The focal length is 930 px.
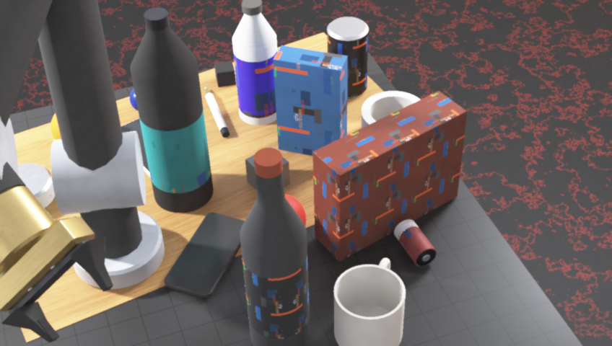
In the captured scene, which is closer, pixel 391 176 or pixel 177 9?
pixel 391 176

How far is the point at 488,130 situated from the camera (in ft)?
8.861

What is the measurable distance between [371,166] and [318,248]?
0.164 m

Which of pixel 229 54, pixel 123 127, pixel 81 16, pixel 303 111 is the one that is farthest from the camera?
pixel 229 54

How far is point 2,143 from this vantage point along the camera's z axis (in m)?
0.937

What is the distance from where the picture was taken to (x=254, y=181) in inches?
53.95

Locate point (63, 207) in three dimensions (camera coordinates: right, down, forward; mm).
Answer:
(-300, 42, 1150)

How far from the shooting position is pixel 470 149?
2639mm

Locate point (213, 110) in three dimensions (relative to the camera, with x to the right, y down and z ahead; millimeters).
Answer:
(-150, -101, 1505)

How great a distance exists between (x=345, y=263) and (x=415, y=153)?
17.9cm

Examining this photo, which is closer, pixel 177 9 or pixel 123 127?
pixel 123 127

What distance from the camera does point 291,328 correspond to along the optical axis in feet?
3.674

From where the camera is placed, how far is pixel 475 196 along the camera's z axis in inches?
98.32

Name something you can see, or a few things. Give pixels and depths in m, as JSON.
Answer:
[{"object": "battery", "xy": [415, 243], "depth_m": 1.250}, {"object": "box", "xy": [309, 99], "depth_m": 1.358}]

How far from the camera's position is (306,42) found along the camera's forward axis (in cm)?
166.2

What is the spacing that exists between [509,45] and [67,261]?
234.2 centimetres

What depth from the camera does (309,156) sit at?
1433 millimetres

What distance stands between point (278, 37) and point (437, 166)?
6.133 ft
